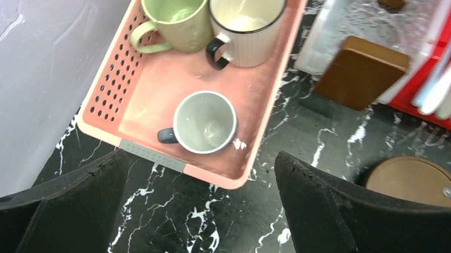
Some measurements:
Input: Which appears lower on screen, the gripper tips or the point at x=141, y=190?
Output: The point at x=141, y=190 is lower in the photo.
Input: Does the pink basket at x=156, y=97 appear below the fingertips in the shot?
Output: No.
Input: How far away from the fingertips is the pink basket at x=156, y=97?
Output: Straight-line range from the fingertips to the pink basket at x=156, y=97: 23.8 centimeters.
